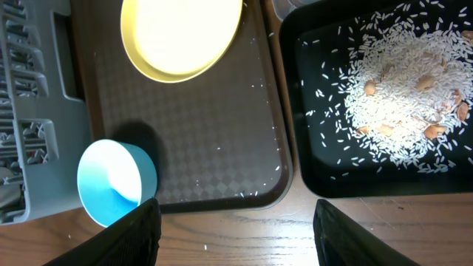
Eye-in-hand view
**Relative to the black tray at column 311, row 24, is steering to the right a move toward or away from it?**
Toward

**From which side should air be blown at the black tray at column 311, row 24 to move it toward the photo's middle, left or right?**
Right

